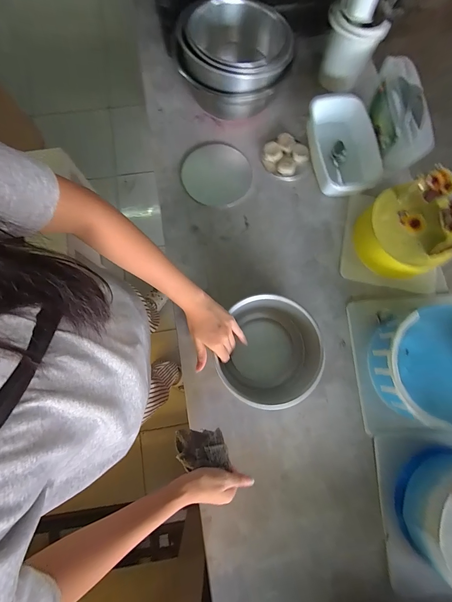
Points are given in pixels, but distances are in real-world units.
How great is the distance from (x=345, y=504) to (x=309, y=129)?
0.785 metres

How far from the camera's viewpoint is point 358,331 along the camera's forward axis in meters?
0.584

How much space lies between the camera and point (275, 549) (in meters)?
0.501

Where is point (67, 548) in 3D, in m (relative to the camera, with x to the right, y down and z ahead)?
(-0.185, 0.289, 0.325)

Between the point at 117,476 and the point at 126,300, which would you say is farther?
the point at 117,476

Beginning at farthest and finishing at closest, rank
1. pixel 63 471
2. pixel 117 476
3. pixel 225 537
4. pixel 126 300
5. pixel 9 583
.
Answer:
pixel 117 476
pixel 225 537
pixel 126 300
pixel 63 471
pixel 9 583

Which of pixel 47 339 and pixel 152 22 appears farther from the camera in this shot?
pixel 152 22

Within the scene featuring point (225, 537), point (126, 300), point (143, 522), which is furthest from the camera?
point (225, 537)

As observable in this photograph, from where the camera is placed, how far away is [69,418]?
25.4 centimetres

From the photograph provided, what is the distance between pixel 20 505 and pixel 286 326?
1.453 feet

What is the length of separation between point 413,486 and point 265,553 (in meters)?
0.291

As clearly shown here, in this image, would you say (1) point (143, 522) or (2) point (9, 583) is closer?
(2) point (9, 583)

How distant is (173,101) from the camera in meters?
0.685

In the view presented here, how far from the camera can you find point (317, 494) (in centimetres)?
51.6

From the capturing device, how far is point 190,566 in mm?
657

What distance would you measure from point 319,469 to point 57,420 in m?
0.485

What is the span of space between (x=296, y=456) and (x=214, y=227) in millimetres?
499

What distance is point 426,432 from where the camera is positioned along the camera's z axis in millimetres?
544

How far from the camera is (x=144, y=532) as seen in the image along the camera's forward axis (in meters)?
0.363

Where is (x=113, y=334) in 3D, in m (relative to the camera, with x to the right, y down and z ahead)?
(-0.140, 0.042, 0.349)

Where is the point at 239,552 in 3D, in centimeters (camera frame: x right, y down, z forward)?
(2.5, 45.3, 50.1)

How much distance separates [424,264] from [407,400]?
25.6cm

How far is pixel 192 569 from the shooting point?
25.53 inches
